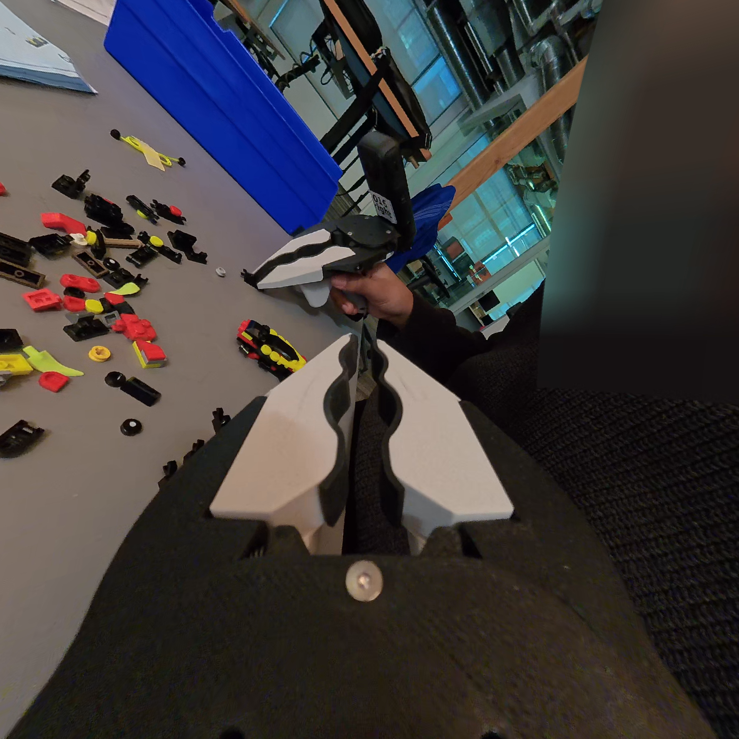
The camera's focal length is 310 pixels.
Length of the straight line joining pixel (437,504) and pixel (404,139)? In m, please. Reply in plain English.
approx 1.89 m
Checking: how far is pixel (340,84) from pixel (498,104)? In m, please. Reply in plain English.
Best guess: 2.89 m.
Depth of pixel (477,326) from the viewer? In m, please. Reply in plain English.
Approximately 4.93 m.
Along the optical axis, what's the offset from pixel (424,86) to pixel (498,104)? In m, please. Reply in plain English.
Approximately -1.10 m.
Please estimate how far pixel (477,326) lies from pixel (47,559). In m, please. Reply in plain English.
They're about 5.22 m apart.
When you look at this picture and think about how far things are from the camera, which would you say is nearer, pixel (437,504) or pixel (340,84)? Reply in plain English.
Pretty sure it's pixel (437,504).
